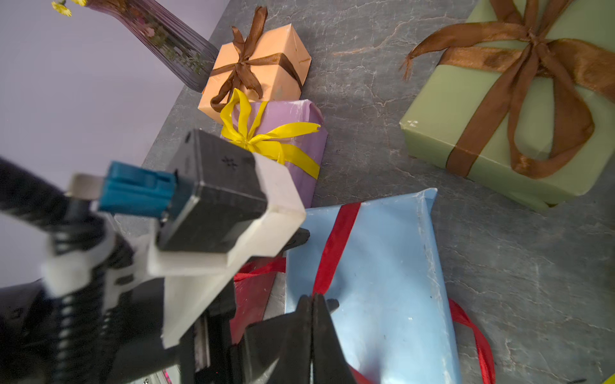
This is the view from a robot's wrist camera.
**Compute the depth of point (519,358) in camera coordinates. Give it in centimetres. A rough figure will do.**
I'd estimate 18 cm.

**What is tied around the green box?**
A brown ribbon with a bow.

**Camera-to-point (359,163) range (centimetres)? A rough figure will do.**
29 cm, roughly.

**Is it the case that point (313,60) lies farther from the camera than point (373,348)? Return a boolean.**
true

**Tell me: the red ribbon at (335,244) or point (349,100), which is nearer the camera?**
That's the red ribbon at (335,244).

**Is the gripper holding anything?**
The gripper is over the blue package with a red ribbon, but it isn't clear whether it is touching or holding it.

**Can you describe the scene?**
Several wrapped gifts tied with ribbons sit on a dark grey surface with a stone-like pattern. Part of a robot gripper with a cable reaches in from the left and bottom, and a vase with yellow flowers is at the top left.

